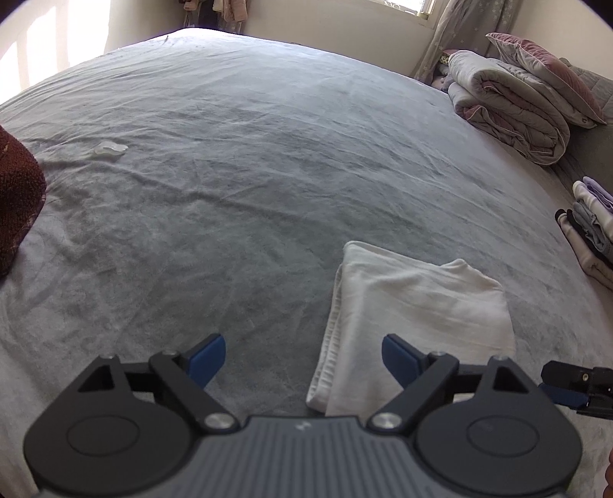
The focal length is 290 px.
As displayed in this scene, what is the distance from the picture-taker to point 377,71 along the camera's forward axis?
3.369ft

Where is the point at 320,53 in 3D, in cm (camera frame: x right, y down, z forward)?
(8.3, -103.6, 108.1)

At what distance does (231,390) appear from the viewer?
15.7cm

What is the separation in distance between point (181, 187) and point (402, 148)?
0.374 meters

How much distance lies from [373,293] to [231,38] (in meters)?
1.474

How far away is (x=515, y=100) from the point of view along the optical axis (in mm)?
693

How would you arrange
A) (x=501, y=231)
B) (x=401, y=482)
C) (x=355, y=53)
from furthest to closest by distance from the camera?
1. (x=355, y=53)
2. (x=501, y=231)
3. (x=401, y=482)

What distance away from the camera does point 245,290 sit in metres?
0.203

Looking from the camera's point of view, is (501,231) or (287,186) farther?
(501,231)

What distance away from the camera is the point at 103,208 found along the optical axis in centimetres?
21.9

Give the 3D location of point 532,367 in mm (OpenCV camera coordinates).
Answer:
(236, 100, 211)

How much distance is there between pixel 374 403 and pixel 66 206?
321 mm

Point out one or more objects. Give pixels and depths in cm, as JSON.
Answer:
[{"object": "grey bed", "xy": [248, 172], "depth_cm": 29.5}, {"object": "folded white cloth", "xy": [413, 318], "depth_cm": 19.8}]

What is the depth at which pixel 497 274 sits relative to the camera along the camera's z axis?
0.285 m

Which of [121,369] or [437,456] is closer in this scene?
[437,456]

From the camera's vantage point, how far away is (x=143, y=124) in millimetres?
330

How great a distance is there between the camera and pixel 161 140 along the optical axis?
1.022 ft

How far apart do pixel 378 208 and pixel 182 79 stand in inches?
21.18
